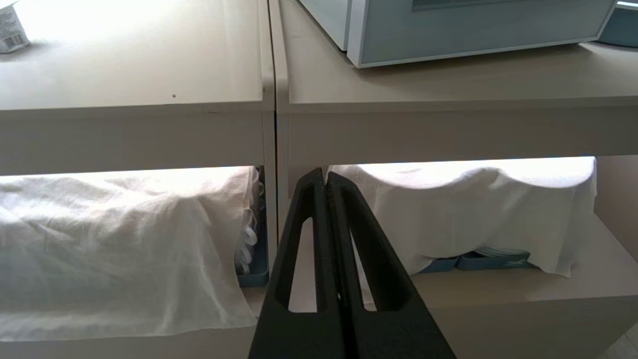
Query: How much distance separates the camera from the point at (134, 82)?
a. 52.0 cm b. 83.1 cm
Result: a.
Query: Please tell me the depth of the point at (399, 239) as seen from the camera.
a. 56.1 cm b. 37.4 cm c. 24.9 cm d. 84.3 cm
Result: d.
Query: Need to know the nearer one: the point at (147, 247) or the point at (400, 105).
a. the point at (400, 105) b. the point at (147, 247)
Result: a.
Query: please estimate depth for the point at (234, 306)
a. 23.0 cm b. 81.9 cm c. 43.4 cm d. 154.3 cm
Result: b.
Query: Camera distance of the point at (635, 150)?
a. 63.0 cm b. 107.5 cm
Result: a.
Query: From the viewpoint of this shot, is the point at (614, 28) under 90 cm away?
a. Yes b. No
Result: a.
